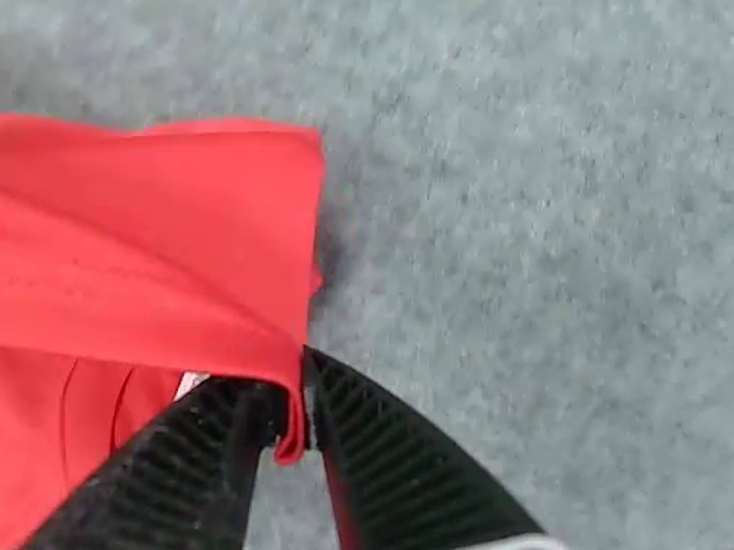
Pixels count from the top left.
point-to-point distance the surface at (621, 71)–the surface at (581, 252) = 2.9 inches
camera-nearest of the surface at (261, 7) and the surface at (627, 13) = the surface at (261, 7)
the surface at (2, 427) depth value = 7.6 inches
